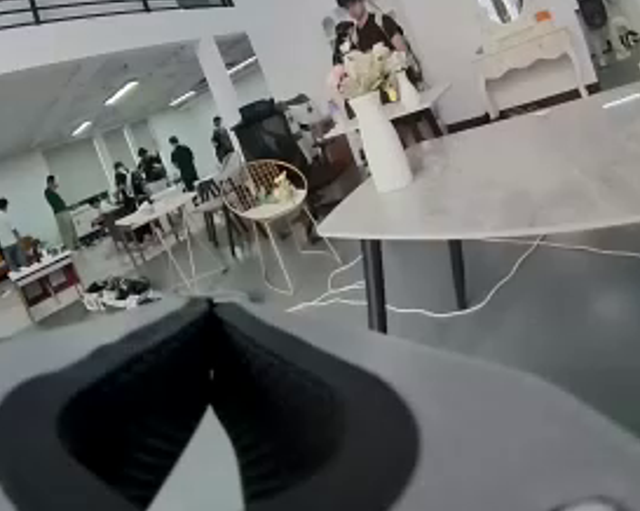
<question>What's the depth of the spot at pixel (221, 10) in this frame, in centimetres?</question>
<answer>404.6</answer>
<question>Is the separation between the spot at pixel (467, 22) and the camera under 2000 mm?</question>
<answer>nope</answer>
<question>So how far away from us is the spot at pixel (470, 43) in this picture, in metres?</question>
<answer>3.475</answer>
